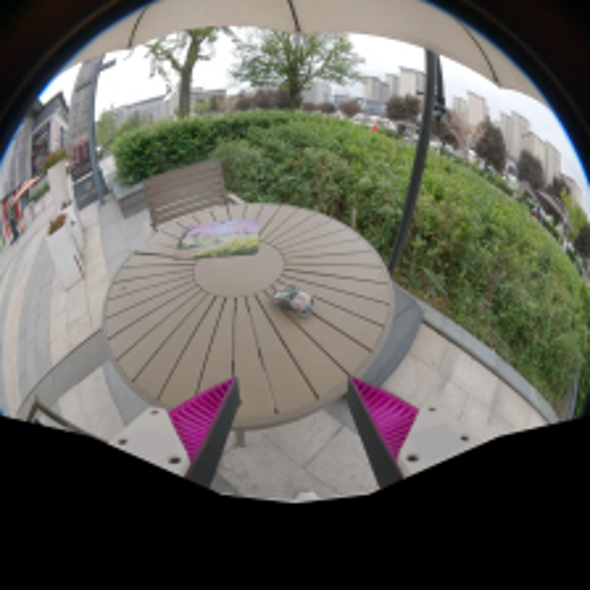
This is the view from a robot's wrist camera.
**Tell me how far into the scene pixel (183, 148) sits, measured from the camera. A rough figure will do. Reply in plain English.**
The distance between the camera and pixel (183, 148) comes out to 2.8 meters.

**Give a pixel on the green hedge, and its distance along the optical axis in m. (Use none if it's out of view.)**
(396, 185), 1.6 meters

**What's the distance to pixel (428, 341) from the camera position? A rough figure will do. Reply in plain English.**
Seen from the camera, pixel (428, 341) lies at a depth of 1.4 meters.

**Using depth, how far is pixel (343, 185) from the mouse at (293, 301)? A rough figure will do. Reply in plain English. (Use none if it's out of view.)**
The direct distance between pixel (343, 185) and the mouse at (293, 301) works out to 1.9 meters.

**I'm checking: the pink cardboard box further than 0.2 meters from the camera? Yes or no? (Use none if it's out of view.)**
none

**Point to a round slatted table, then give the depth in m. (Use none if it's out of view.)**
(225, 330), 0.5 meters

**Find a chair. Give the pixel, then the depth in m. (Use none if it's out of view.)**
(185, 190), 1.2 meters

